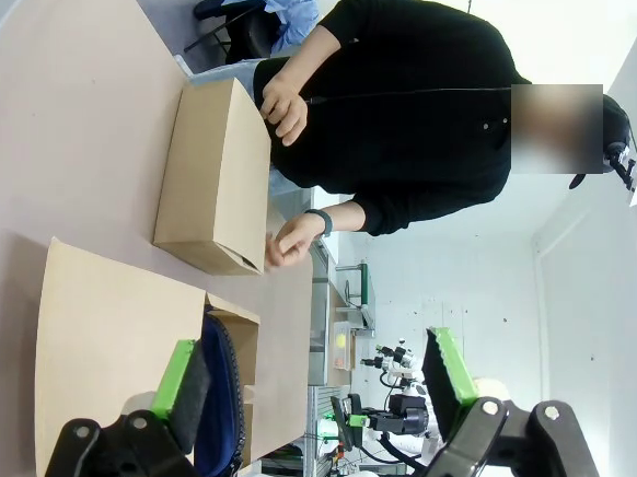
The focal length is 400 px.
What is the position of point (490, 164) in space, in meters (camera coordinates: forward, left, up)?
(0.777, -0.365, 0.156)

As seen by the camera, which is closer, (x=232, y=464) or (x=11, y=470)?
(x=11, y=470)

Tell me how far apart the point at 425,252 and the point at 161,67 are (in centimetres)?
350.0

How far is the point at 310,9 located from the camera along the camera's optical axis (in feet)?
7.145

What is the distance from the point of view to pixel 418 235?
3.807m

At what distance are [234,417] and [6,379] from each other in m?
0.262

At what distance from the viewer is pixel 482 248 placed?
3.630 meters

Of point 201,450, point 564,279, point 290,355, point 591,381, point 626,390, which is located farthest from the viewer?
point 564,279

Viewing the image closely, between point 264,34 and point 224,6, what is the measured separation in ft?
1.342

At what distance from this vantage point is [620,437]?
1795mm

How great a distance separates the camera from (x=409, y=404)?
2.539 feet

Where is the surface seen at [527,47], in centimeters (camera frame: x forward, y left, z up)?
(221.5, -142.2, 129.0)

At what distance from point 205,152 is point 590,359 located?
3086 millimetres

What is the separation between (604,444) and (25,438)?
303.8 cm

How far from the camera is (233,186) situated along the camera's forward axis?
501 mm

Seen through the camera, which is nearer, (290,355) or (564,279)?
(290,355)

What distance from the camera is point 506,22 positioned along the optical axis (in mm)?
2091

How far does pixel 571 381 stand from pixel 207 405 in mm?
3181

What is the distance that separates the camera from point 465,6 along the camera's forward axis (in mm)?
2194

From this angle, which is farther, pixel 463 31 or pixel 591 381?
pixel 591 381

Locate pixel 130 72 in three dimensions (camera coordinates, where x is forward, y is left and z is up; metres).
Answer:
(0.407, 0.223, 0.198)

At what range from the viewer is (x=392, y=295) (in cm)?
361.3

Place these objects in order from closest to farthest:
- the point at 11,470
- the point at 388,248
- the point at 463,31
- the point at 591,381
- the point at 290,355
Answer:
the point at 11,470 < the point at 463,31 < the point at 290,355 < the point at 591,381 < the point at 388,248
